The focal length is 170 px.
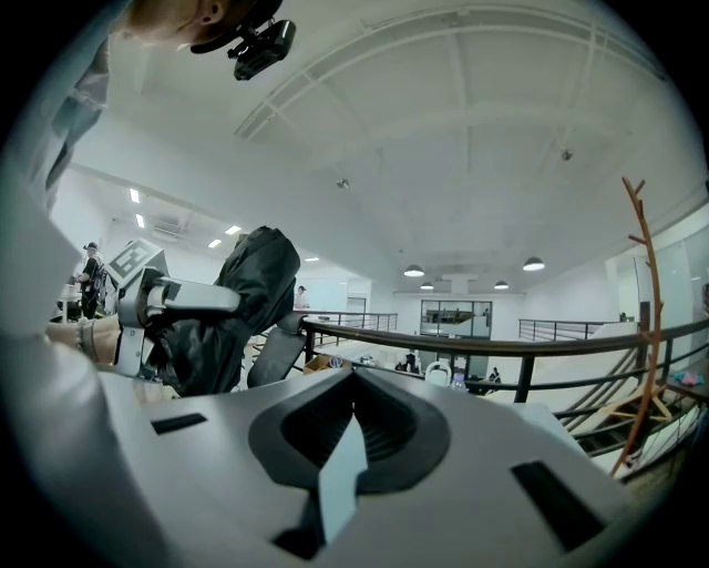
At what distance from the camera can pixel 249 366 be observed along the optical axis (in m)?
1.291

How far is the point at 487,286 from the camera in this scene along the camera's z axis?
536.3 centimetres

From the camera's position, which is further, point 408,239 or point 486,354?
point 408,239

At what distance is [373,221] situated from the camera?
414.0 cm

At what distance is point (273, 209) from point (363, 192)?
1.842 m

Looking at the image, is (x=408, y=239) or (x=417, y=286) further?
(x=417, y=286)

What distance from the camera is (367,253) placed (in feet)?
15.444

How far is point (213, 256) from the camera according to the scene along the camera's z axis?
4703mm

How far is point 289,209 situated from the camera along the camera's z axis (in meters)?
2.652

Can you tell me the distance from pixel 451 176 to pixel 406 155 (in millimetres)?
944

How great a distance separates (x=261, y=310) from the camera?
17.5cm

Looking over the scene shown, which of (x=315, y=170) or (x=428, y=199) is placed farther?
(x=428, y=199)

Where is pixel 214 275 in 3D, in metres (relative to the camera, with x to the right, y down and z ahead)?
(-4.977, -0.356, 4.804)

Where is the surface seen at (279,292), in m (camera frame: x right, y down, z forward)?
(-0.099, 0.008, 0.205)

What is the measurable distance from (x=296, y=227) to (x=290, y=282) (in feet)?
9.754

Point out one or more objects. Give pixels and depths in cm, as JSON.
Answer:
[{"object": "umbrella", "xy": [264, 273], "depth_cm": 18.0}]

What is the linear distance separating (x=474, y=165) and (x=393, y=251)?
11.809ft

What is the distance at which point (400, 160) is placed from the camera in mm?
2355
